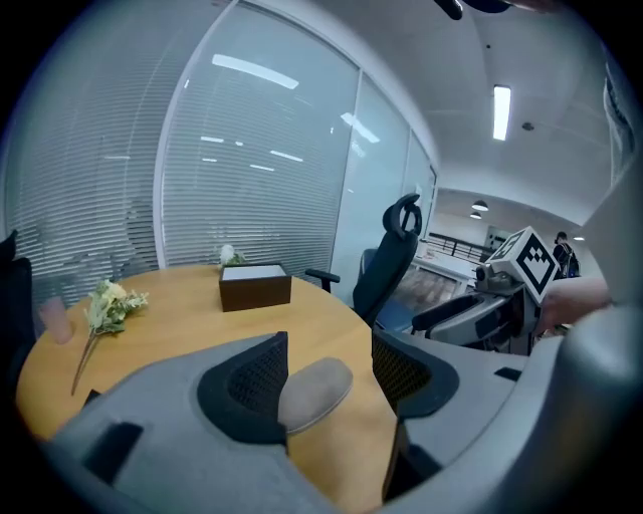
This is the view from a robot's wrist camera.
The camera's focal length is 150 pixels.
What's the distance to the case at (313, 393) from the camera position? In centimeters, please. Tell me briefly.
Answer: Around 16.8 centimeters.
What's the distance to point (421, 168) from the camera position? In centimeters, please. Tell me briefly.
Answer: Around 200.4 centimeters.
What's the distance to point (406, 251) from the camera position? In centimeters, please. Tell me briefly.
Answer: Around 38.3 centimeters.
